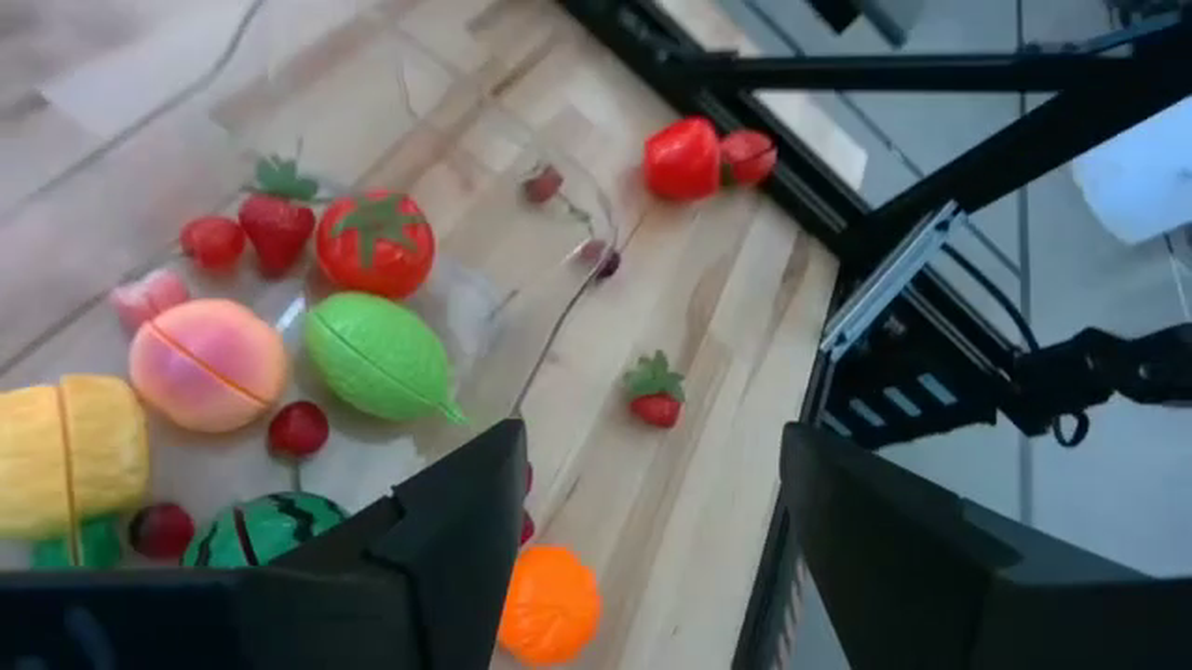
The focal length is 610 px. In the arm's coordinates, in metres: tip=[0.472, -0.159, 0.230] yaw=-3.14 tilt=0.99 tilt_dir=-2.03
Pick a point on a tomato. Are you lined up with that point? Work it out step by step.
Tomato: at (377, 244)
Spot straight below the gripper: (355, 572)
Offset right in the image ≈ -0.029 m, ignoring height (the point only appears right of the landing spot because of the viewpoint)
Offset up in the image ≈ 0.133 m
Image right, in the arm's axes = (cos(yaw), sin(yaw)) = (cos(-3.14), sin(-3.14)) = (-1.000, -0.002)
Image up, in the arm's axes = (-sin(yaw), cos(yaw)) = (0.002, -1.000)
Move = offset right × image right + offset up × image up = -0.029 × (-1.000, -0.002) + 0.133 × (0.002, -1.000) = (0.029, -0.133) m
Goal = tip + move = (0.472, -0.159) + (0.029, -0.133) = (0.501, -0.292) m
Length of the move = √(0.029² + (-0.133)²) = 0.136 m
Lined up (within 0.02 m)? 0.136 ≥ 0.02, so no
